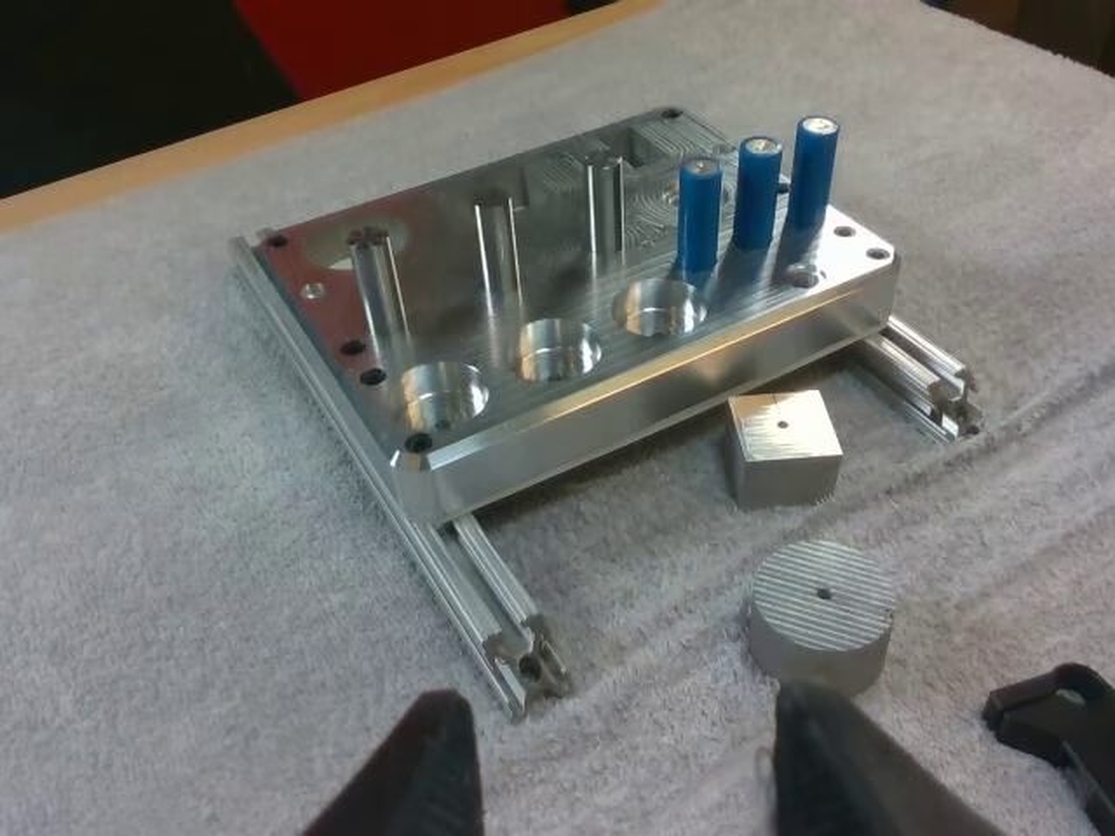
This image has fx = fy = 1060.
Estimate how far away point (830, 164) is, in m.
0.472
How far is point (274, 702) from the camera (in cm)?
38.4
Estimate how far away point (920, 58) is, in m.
0.739
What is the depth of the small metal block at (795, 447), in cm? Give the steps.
Physical size ≈ 4.5 cm
Opposite edges: (727, 454), (838, 444)
Apparent size = √((838 - 727)² + (454 - 444)²) = 111 px
Distance from the camera = focal length × physical size / apparent size = 1060 × 4.5 / 111 = 43.0 cm
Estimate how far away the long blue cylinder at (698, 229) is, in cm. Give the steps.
Physical size ≈ 4.8 cm
Opposite edges: (696, 271), (702, 160)
Apparent size = √((702 - 696)² + (271 - 160)²) = 111 px
Distance from the camera = focal length × physical size / apparent size = 1060 × 4.8 / 111 = 45.8 cm
